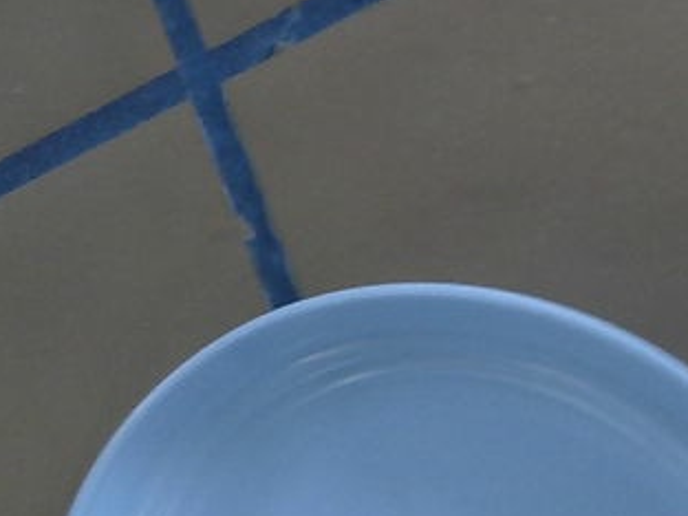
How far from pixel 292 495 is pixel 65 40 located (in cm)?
14.1

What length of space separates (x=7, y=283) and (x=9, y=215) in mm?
19

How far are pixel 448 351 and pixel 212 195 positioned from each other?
7.9 cm

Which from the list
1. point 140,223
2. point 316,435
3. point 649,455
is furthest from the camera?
point 140,223

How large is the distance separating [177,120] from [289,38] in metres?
0.039

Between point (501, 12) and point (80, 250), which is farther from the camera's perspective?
point (80, 250)

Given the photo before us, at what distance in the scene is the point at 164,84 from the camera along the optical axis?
28.0cm

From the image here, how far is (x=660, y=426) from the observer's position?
0.223 meters

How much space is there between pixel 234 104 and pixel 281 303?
5.4 centimetres

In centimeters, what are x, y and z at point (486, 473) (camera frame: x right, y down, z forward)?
(3.4, 5.0, 24.3)

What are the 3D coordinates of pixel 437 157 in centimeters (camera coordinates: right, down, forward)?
(2.3, -2.5, 25.2)

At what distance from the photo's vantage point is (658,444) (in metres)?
0.226

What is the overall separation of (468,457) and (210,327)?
0.254 feet

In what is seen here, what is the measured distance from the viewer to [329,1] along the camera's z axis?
26.3 cm

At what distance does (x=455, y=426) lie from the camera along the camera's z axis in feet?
0.805

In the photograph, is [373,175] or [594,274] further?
[373,175]

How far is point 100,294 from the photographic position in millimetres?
288

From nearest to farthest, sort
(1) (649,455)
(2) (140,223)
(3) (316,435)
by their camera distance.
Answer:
(1) (649,455) < (3) (316,435) < (2) (140,223)

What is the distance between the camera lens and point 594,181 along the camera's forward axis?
0.238 metres

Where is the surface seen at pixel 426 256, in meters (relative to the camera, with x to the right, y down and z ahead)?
(0.021, 0.000, 0.253)

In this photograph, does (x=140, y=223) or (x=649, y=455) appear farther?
(x=140, y=223)

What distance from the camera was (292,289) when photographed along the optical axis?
267 mm

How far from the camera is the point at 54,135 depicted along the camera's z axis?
29.3 centimetres
